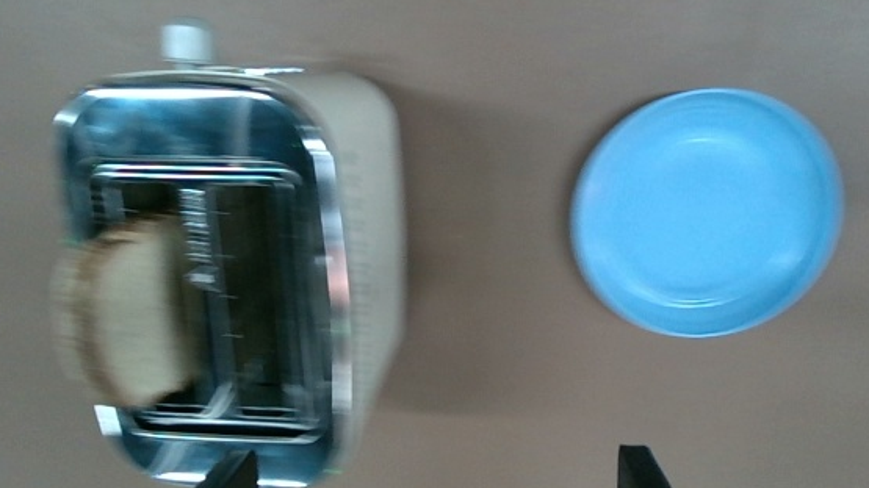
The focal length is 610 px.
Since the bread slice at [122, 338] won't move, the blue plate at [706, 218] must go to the left in the image to meet it.
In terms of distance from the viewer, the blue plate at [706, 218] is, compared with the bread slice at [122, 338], farther.
